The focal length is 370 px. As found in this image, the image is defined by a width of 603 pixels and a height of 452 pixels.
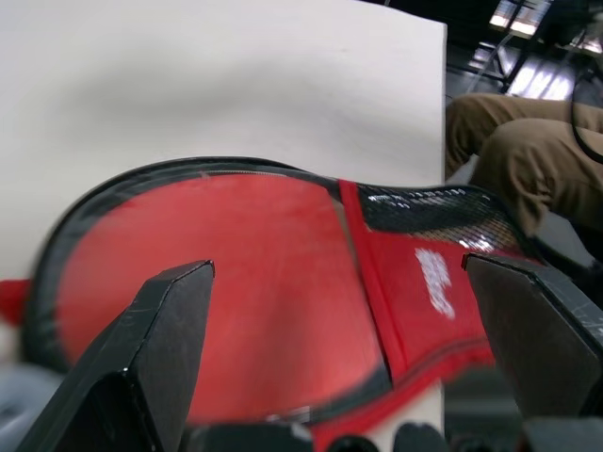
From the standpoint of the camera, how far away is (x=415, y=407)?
153 mm

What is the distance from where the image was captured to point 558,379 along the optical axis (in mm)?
67

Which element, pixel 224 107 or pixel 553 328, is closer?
pixel 553 328

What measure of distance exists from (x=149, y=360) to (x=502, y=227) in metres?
0.22

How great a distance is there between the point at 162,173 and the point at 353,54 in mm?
302

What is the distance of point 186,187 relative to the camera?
0.21 m

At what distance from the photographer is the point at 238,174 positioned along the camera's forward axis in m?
0.22

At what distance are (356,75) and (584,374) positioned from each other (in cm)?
37.2

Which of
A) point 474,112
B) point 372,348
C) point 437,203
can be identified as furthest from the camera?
point 474,112

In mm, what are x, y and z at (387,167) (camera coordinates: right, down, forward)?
(67, -47, 289)

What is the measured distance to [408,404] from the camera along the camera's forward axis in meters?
0.15

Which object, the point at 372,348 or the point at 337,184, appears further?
the point at 337,184

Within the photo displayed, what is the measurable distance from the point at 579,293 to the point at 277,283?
0.413 feet

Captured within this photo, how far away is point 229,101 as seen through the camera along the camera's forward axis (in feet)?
1.03

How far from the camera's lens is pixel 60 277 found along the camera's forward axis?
0.510 ft

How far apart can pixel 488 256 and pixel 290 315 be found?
9.5cm

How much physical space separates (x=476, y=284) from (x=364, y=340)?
76 millimetres

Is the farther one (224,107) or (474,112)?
(474,112)

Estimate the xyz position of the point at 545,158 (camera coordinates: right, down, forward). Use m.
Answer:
(0.468, -0.133, 0.705)

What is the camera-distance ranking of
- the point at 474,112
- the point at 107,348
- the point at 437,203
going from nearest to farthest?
the point at 107,348 < the point at 437,203 < the point at 474,112

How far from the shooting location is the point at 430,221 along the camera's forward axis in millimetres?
221

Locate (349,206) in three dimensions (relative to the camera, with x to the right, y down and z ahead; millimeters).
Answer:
(28, -12, 221)

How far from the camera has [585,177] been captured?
26.95 inches
